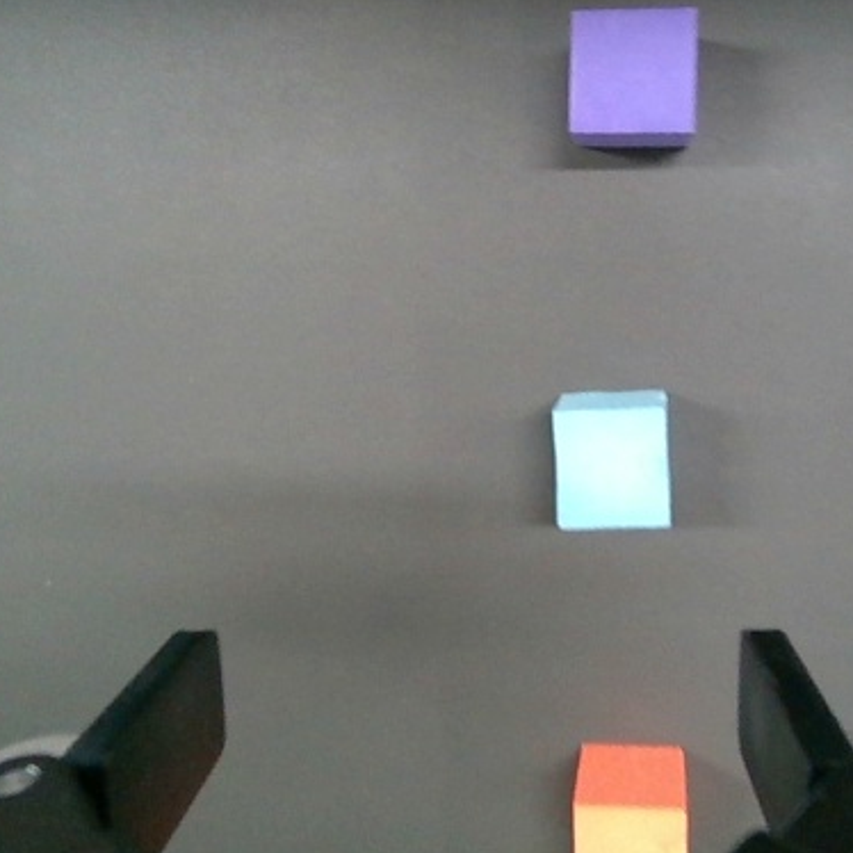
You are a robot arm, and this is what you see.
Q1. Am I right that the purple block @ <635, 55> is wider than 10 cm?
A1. No

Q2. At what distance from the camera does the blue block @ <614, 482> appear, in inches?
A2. ~17.2 in

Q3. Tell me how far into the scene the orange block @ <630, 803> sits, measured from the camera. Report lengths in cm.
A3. ~47.9 cm

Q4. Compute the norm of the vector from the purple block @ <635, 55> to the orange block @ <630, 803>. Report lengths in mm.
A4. ~394 mm

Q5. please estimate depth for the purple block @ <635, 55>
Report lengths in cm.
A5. ~42.5 cm

